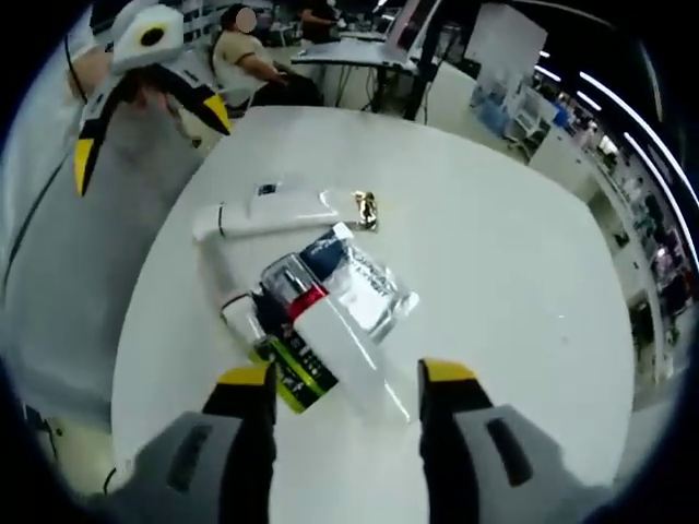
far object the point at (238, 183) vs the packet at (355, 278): point at (238, 183)
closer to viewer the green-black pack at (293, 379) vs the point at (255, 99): green-black pack at (293, 379)
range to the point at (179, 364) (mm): 158
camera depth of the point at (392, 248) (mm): 254
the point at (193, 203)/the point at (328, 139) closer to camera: point at (193, 203)
